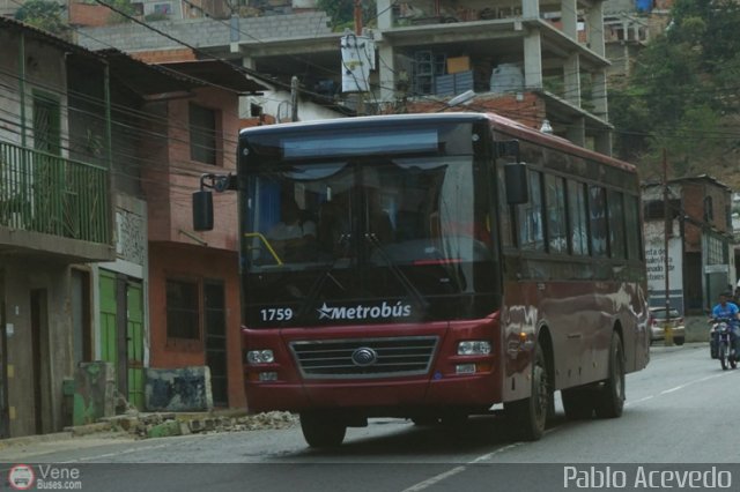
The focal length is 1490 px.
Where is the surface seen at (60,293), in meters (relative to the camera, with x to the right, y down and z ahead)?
(-5.38, 0.83, 25.95)

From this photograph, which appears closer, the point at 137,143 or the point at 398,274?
the point at 398,274

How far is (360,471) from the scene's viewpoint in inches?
496

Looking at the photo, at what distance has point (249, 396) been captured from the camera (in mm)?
14070

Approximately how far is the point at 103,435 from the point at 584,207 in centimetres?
914

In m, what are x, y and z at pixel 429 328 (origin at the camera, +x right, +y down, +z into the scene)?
(0.54, 0.75, 13.60)

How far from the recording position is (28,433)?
80.3ft

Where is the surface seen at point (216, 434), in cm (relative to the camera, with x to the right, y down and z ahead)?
(-216, 266, 2102)

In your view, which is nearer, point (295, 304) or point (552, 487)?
point (552, 487)

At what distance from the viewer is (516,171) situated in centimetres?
1379

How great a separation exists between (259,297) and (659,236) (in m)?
61.3

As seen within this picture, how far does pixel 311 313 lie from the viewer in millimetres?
13898

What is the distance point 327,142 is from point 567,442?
12.7 ft

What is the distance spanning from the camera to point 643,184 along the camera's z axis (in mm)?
78500

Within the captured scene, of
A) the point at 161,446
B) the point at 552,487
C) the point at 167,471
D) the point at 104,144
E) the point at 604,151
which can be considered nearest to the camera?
the point at 552,487

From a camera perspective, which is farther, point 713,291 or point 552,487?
point 713,291

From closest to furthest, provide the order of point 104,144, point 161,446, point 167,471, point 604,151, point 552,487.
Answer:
point 552,487
point 167,471
point 161,446
point 104,144
point 604,151

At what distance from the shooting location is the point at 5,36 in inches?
960

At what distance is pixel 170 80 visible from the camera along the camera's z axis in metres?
28.7

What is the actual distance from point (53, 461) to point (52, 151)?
409 inches

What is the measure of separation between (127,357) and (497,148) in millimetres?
16322

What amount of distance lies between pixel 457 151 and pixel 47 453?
296 inches

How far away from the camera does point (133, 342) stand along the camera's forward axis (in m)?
29.4
